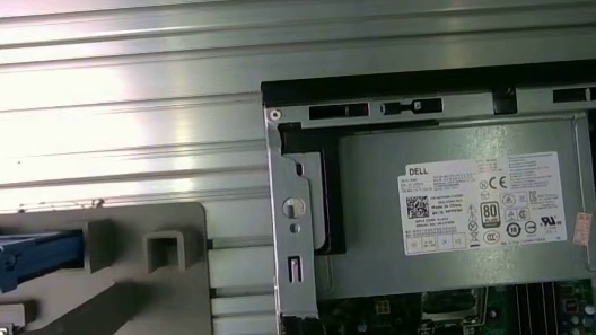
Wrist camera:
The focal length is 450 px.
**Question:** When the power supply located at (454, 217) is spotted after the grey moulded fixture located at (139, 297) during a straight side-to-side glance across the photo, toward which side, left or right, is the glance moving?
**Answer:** Right

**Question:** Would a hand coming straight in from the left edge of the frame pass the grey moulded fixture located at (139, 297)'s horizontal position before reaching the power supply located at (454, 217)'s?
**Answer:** Yes

